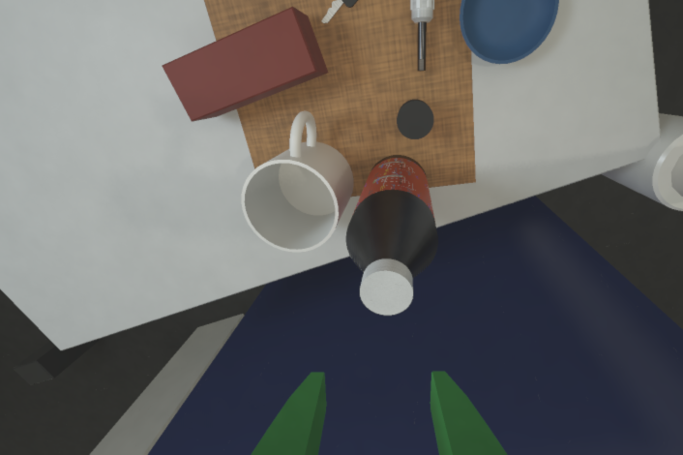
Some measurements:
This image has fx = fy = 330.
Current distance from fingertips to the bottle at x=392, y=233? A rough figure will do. 11 cm.
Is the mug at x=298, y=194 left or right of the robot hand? Left.
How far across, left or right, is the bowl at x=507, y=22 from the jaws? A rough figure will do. Right: 12 cm.
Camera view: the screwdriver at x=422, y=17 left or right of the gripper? Right.
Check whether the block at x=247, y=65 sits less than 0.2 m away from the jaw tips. No.
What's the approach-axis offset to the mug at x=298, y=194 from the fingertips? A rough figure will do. 29 cm.
